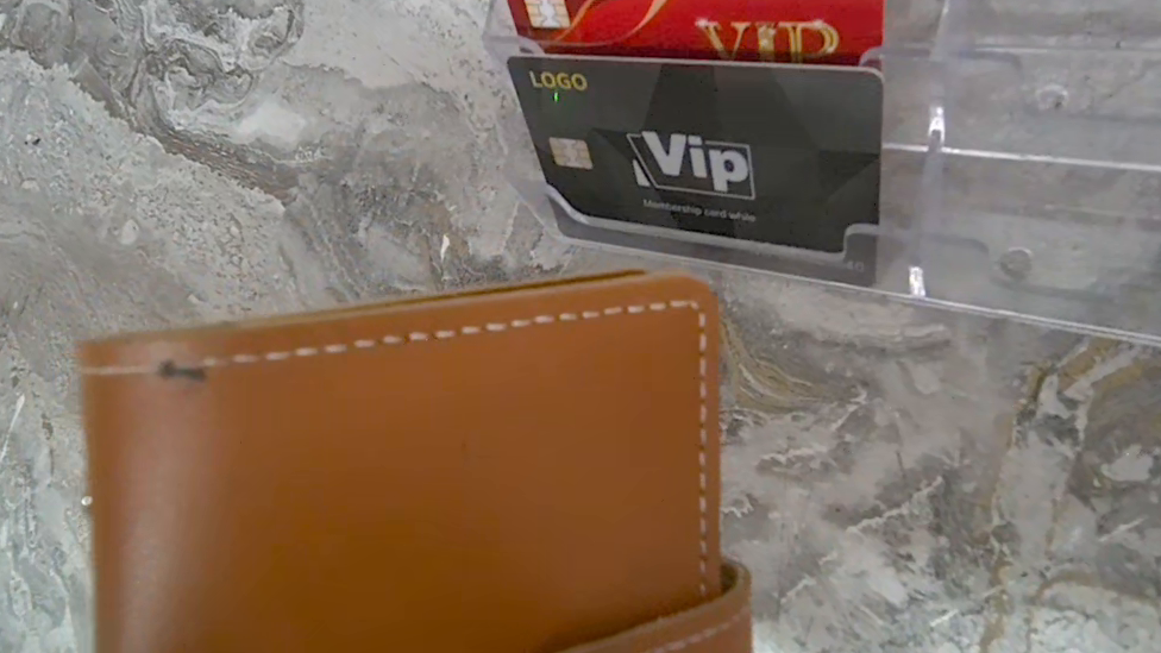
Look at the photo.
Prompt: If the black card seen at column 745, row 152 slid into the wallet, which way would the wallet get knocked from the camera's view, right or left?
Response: left

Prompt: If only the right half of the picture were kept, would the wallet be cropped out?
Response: yes

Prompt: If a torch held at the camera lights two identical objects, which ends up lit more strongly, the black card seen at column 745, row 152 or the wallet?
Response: the wallet

